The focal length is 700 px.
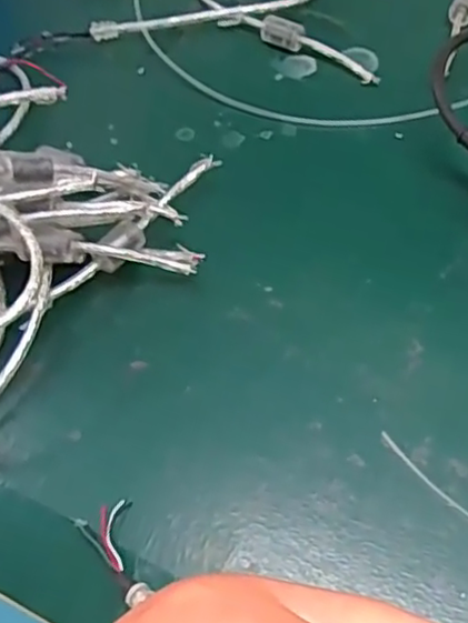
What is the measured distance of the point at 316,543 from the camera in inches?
11.00

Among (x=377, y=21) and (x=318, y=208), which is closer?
(x=318, y=208)

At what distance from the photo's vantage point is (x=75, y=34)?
47.7 cm

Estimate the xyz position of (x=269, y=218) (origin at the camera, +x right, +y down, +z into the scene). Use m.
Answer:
(0.020, -0.050, 0.385)

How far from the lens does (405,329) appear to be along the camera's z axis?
1.104 ft

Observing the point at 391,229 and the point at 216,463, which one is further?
the point at 391,229

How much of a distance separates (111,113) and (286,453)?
9.70 inches

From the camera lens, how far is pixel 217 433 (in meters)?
0.315

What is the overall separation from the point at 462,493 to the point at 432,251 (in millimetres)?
134

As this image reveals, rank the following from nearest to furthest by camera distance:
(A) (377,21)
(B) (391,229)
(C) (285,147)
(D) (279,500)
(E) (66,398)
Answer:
(D) (279,500) → (E) (66,398) → (B) (391,229) → (C) (285,147) → (A) (377,21)

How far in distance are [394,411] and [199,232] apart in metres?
0.144

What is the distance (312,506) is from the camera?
29.0 centimetres

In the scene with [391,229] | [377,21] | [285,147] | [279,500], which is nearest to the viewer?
[279,500]

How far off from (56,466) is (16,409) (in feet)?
0.135

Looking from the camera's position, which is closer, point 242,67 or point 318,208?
point 318,208

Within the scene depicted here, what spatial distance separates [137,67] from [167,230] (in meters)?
0.145

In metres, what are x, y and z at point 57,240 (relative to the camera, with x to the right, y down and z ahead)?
(-0.083, -0.033, 0.345)

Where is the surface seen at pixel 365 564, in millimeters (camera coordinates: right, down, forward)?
(53, 103, 273)

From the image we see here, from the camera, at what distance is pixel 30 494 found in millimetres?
305

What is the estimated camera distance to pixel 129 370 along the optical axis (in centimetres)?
34.0

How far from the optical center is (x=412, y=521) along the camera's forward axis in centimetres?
28.2

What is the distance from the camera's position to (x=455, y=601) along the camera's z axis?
26.2 centimetres

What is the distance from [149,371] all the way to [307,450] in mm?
86
